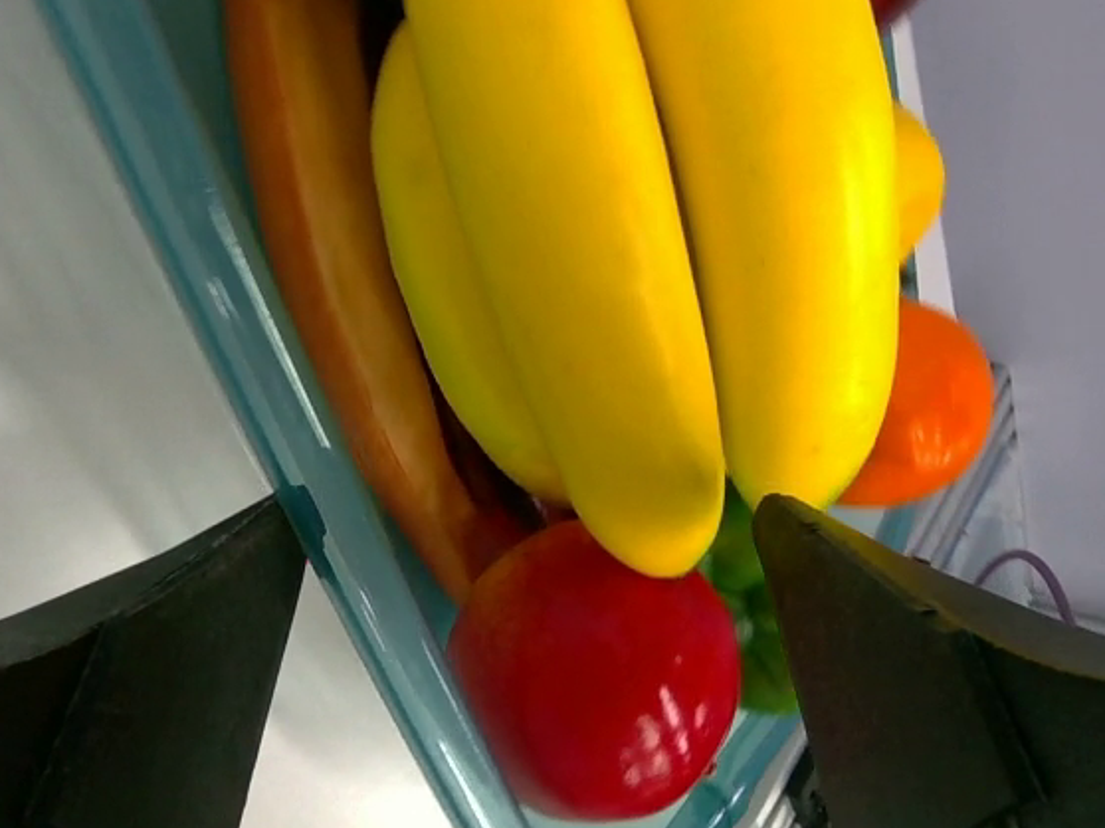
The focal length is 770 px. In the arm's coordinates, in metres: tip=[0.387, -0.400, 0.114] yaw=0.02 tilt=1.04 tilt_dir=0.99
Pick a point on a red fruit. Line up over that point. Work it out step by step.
Red fruit: at (597, 668)
Going straight down, the gripper lands at: (300, 459)
Gap right in the image ≈ 0.012 m
Gap up in the image ≈ -0.032 m
Image right, in the arm's axes = (cos(yaw), sin(yaw)) = (cos(0.02), sin(0.02)) = (1.000, 0.020)
Image up, in the arm's axes = (-sin(yaw), cos(yaw)) = (-0.020, 1.000)
Move = gap right * image right + gap up * image up = 0.012 * (1.000, 0.020) + (-0.032) * (-0.020, 1.000) = (0.013, -0.032) m
Goal = tip + move = (0.387, -0.400) + (0.013, -0.032) = (0.400, -0.432) m
Distance to move = sqrt(0.013^2 + (-0.032)^2) = 0.035 m
Lined up already (within 0.02 m)? 0.035 >= 0.02, so no
